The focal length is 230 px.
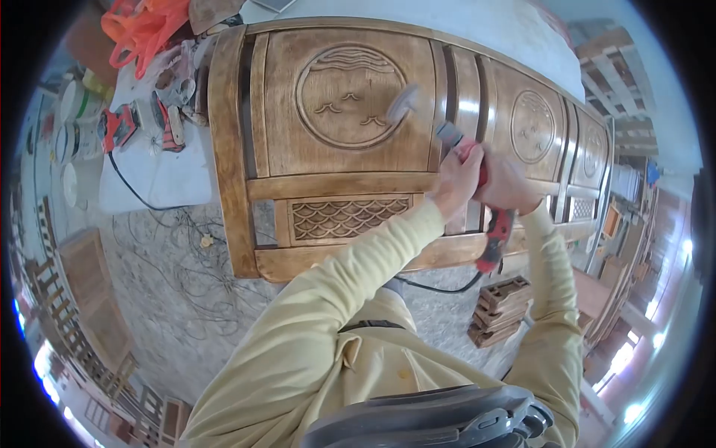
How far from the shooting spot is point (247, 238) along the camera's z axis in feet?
1.569

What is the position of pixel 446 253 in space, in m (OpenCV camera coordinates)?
(0.230, 0.074, 0.570)

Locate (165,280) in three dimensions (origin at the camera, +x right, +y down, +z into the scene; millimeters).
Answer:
(-1362, 386, 1143)

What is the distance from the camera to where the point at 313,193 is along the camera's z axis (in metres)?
0.492

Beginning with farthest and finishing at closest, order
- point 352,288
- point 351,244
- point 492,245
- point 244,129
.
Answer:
point 244,129 → point 492,245 → point 351,244 → point 352,288

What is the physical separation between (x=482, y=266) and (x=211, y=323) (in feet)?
5.676

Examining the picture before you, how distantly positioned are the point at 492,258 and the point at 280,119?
488 mm

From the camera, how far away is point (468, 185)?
0.336 meters

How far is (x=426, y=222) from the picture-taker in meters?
0.328

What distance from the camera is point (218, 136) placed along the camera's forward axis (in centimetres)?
38.0

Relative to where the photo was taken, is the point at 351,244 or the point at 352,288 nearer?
the point at 352,288

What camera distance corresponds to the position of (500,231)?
36.8cm

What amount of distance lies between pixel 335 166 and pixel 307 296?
30.7 centimetres

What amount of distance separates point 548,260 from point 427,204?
227mm

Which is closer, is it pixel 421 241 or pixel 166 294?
pixel 421 241

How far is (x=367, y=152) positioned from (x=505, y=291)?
1734mm

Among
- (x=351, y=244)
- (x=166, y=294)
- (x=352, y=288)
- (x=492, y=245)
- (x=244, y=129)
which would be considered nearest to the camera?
(x=352, y=288)

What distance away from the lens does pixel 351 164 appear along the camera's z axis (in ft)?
1.569

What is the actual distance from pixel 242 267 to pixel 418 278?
1.234 metres

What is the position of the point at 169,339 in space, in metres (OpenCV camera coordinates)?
(-1.658, 0.992, 1.284)

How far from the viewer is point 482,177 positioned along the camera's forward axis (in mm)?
348

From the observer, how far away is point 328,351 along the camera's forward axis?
0.653 feet
